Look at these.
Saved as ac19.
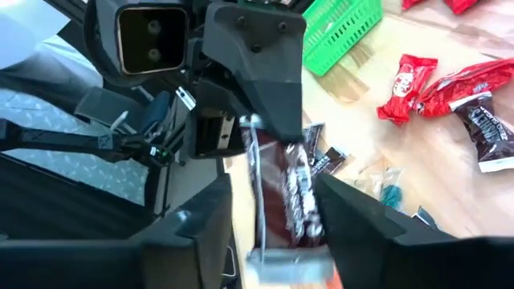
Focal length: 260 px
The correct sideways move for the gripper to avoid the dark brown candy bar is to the left.
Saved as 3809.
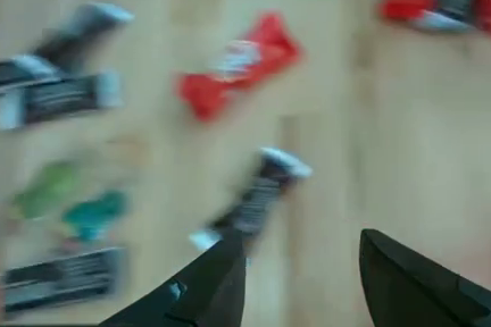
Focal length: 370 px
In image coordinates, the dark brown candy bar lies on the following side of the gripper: left.
